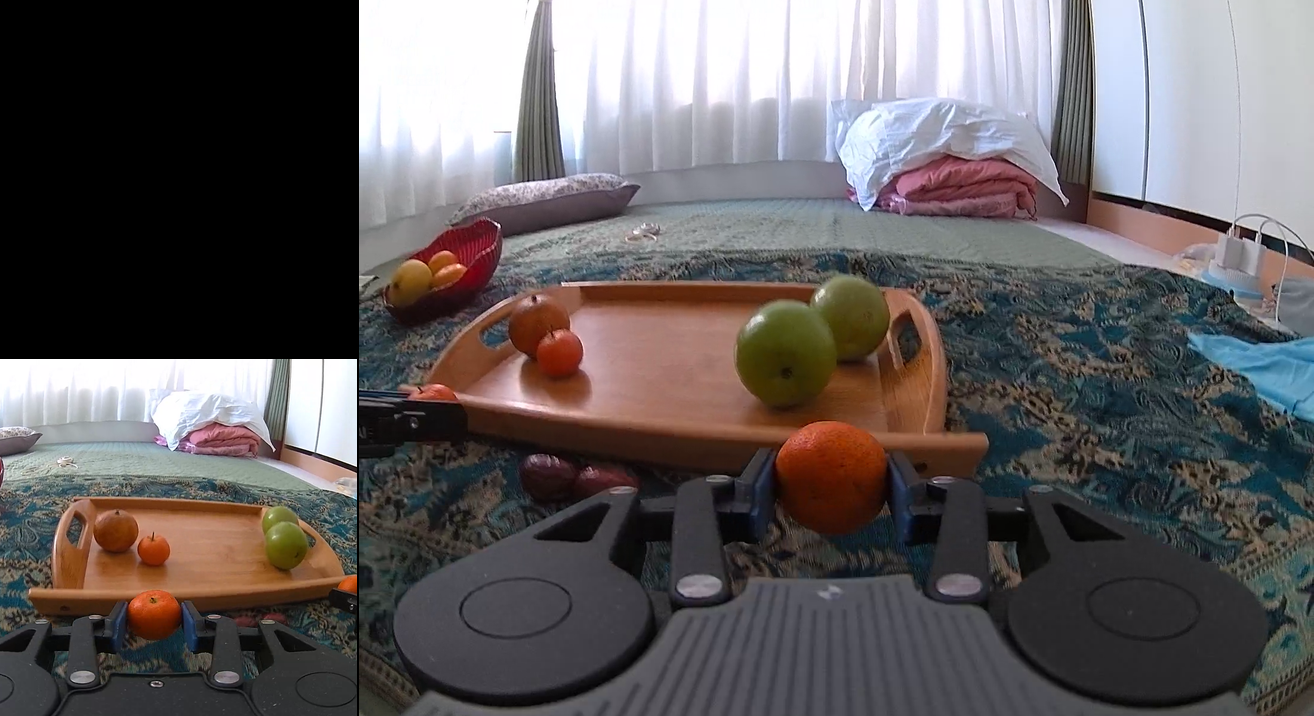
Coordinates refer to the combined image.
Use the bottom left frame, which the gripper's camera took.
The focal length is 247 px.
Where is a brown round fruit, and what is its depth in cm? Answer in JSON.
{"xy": [116, 531], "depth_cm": 26.9}
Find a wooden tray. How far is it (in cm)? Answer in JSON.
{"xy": [210, 550], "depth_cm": 31.5}
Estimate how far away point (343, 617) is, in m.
0.212
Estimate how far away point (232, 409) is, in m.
1.301
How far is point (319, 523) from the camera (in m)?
0.457
